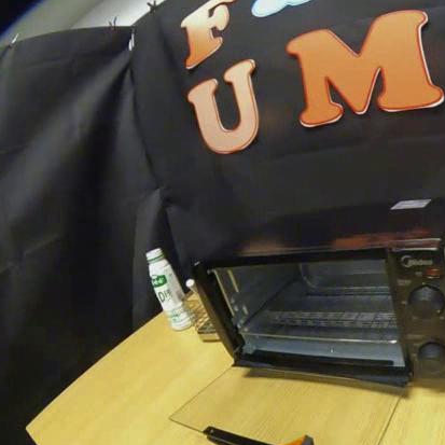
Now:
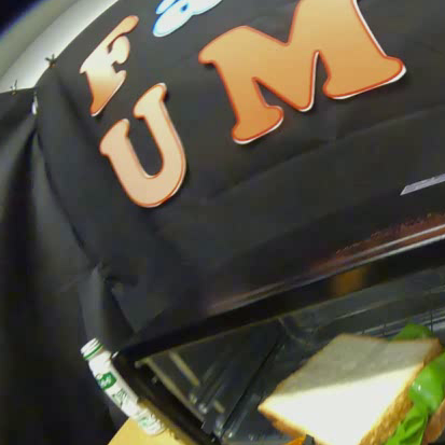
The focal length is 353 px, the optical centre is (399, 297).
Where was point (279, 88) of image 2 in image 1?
[344, 91]
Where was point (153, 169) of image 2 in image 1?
[230, 125]
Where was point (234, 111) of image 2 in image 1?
[305, 99]
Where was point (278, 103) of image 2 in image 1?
[340, 102]
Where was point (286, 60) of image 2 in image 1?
[354, 69]
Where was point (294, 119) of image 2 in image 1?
[350, 117]
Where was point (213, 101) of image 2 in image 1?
[291, 86]
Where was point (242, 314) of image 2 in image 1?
[273, 266]
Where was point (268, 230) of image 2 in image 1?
[309, 198]
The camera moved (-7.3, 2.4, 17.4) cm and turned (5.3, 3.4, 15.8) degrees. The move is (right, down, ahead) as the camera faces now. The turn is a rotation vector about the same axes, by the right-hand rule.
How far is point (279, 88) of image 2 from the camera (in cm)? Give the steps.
Match in image 1: (344, 91)
Lens distortion: too large to triangulate
Estimated depth ≈ 49.4 cm
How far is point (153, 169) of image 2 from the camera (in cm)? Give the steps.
Match in image 1: (230, 125)
Lens distortion: too large to triangulate
Estimated depth ≈ 58.5 cm
